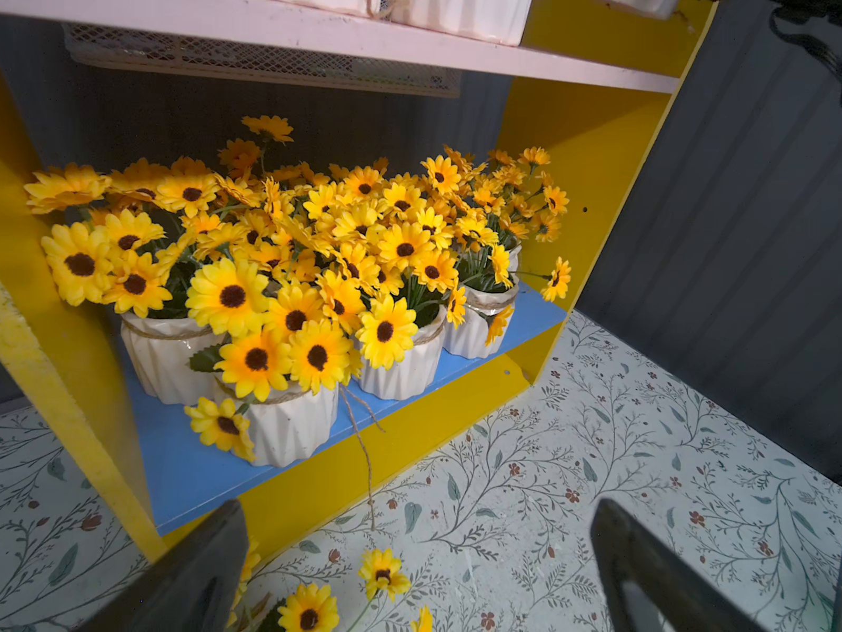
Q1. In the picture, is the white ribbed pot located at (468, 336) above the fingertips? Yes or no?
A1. Yes.

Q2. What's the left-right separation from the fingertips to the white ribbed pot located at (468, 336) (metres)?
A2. Estimate: 0.054 metres to the right.

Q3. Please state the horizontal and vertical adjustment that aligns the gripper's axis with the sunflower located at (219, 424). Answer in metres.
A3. The gripper should go 0.091 metres to the left and 0.027 metres down.

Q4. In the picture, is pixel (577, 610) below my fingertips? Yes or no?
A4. Yes.

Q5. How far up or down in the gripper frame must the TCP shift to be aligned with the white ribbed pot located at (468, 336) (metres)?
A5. It's 0.099 metres down in the gripper's frame.

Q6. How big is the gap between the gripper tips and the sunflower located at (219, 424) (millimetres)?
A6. roughly 113 millimetres

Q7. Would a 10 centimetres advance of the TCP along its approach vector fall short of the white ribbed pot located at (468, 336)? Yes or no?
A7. Yes

